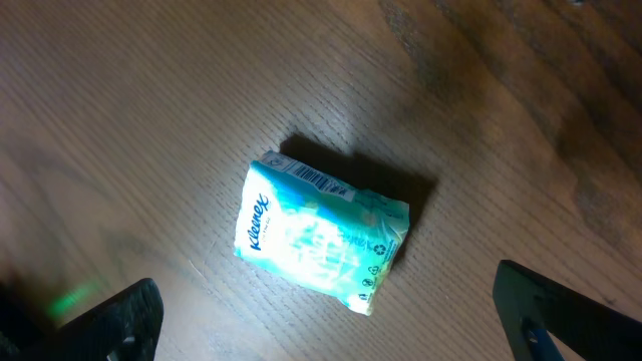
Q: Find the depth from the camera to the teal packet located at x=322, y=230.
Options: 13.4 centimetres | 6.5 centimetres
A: 13.4 centimetres
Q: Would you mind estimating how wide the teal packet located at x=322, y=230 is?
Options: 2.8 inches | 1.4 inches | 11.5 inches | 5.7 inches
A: 2.8 inches
